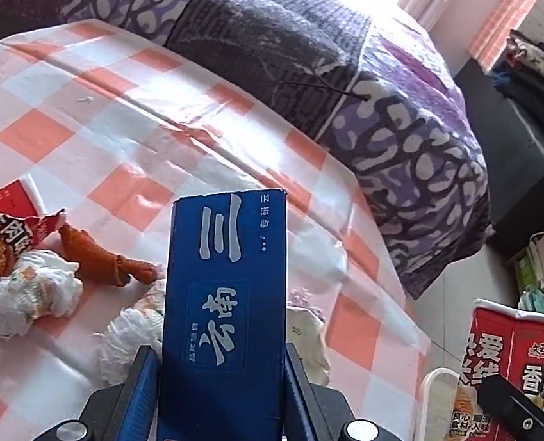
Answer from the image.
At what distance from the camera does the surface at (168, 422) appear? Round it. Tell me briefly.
Maybe 10 centimetres.

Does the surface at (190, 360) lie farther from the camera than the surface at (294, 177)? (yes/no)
no

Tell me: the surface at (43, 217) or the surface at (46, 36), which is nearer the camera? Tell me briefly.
That's the surface at (43, 217).

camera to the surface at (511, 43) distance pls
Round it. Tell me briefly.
Its depth is about 146 centimetres.

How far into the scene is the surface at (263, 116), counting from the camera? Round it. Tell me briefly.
That's 49 centimetres.

